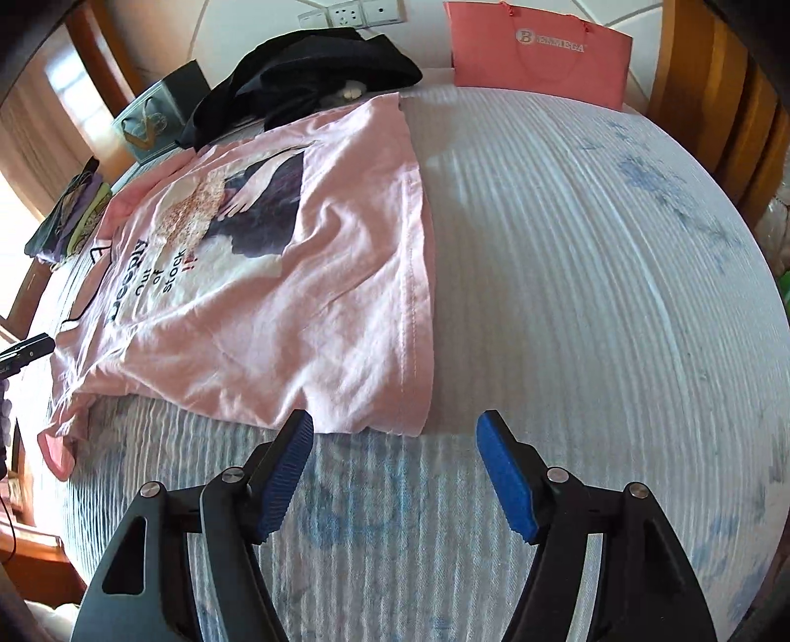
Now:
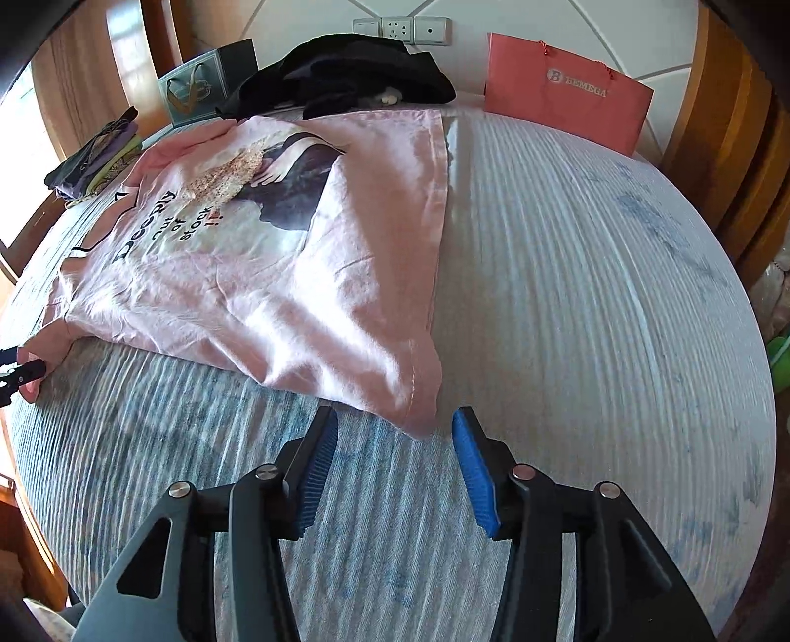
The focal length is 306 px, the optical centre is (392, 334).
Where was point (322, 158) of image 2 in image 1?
[287, 180]
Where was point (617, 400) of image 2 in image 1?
[645, 413]
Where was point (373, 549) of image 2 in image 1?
[413, 602]
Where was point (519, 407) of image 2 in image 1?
[544, 445]
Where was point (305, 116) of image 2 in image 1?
[266, 129]
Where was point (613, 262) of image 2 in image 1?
[626, 247]
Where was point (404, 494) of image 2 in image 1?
[435, 551]
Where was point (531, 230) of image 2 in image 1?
[533, 224]
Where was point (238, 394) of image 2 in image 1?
hidden
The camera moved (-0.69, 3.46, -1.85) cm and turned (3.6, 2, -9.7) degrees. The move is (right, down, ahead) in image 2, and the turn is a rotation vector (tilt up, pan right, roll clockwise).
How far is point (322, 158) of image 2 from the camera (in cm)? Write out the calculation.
Same point in image 1: (287, 180)
Lens distortion: too large to triangulate
Depth ≈ 24.8 cm
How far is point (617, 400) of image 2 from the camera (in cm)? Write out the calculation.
Same point in image 1: (645, 413)
Lens distortion: too large to triangulate
Depth ≈ 14.0 cm
